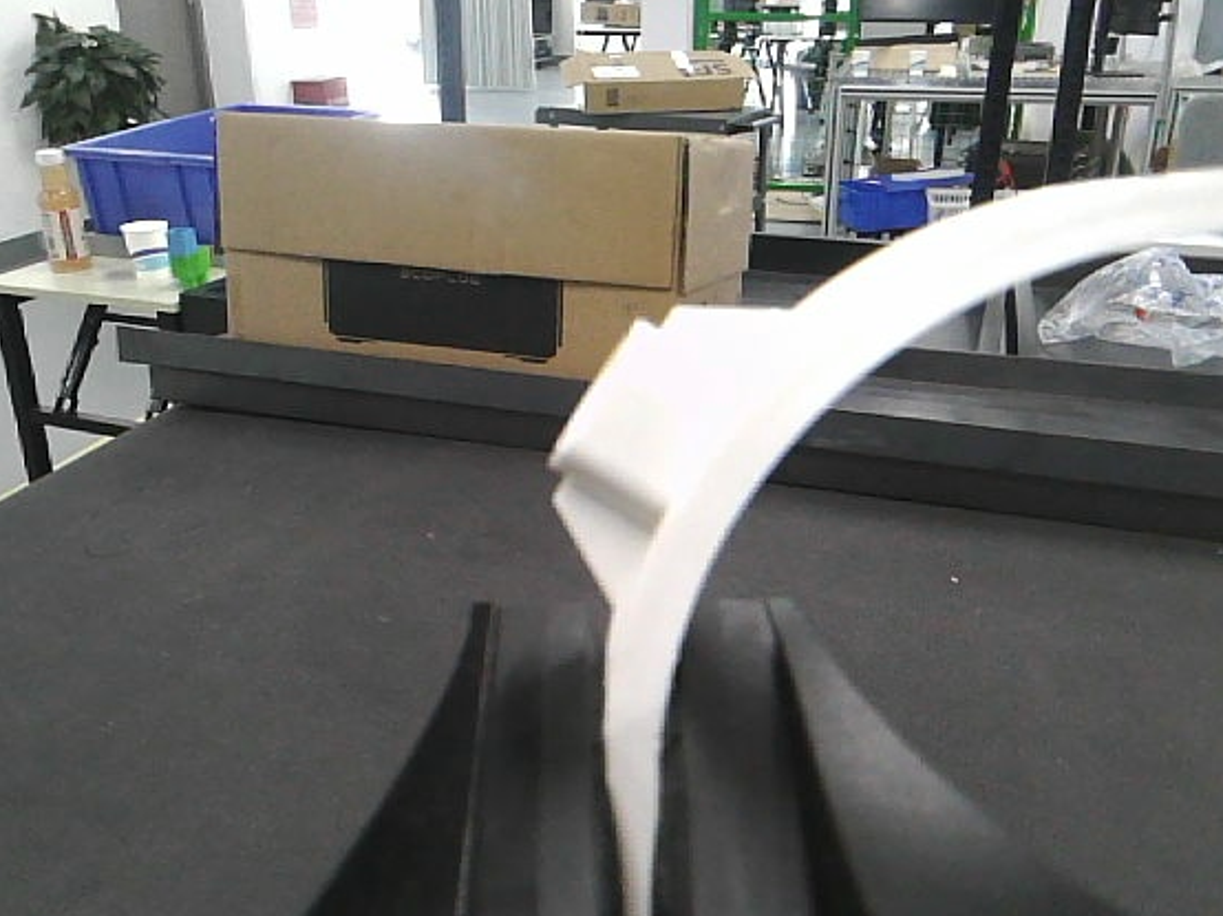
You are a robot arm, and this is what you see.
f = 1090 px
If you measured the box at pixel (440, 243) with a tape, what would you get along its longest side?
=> 0.50 m
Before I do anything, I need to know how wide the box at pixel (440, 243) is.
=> 0.22 m
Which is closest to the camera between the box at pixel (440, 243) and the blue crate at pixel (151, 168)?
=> The box
